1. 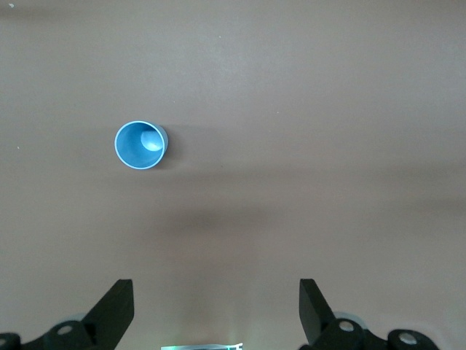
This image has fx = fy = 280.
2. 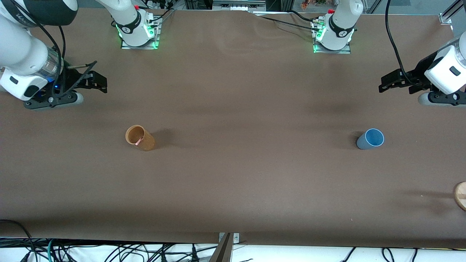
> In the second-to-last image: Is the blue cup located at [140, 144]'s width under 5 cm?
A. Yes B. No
B.
